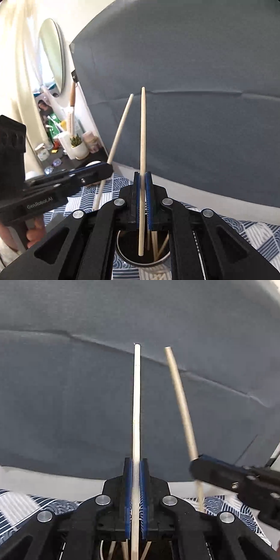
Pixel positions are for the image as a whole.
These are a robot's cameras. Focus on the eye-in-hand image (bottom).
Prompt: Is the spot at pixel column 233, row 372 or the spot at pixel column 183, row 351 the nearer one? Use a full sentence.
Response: Of the spot at pixel column 233, row 372 and the spot at pixel column 183, row 351, the one in front from the camera's view is the spot at pixel column 183, row 351.

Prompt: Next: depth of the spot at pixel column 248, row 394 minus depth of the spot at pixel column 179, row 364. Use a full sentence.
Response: The difference in camera distance, the spot at pixel column 248, row 394 minus the spot at pixel column 179, row 364, is 8.6 centimetres.

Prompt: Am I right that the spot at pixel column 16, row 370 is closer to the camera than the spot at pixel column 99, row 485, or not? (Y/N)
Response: Y

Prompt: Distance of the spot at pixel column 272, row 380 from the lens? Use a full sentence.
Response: In camera coordinates, the spot at pixel column 272, row 380 has a depth of 40.5 centimetres.

